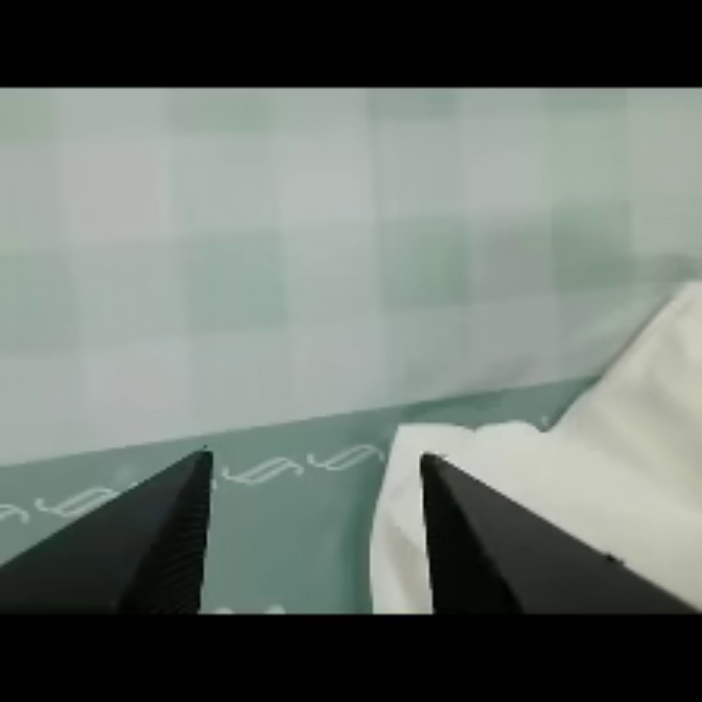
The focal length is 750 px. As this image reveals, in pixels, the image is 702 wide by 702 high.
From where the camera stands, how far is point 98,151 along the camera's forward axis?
277mm

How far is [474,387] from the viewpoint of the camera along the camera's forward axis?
31.8cm

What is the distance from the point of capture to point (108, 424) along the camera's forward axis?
0.931 ft

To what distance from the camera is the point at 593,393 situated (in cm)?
33.2

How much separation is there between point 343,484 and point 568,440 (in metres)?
0.103

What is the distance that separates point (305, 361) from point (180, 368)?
0.049 m

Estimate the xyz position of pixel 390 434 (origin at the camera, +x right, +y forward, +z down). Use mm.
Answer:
(26, 311, 29)

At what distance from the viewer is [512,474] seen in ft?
1.063

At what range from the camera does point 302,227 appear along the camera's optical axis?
0.297 m

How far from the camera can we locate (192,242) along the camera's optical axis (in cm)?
28.7

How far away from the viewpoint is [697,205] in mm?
338

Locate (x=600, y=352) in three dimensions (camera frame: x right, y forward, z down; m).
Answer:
(0.120, 0.331, -0.005)

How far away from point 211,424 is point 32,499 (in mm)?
71

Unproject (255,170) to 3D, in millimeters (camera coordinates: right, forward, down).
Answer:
(-28, 291, -75)

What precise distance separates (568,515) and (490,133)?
0.169m

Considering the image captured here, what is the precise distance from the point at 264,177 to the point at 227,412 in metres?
0.093

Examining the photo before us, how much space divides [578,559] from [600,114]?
0.955ft

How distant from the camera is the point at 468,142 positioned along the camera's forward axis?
12.25 inches
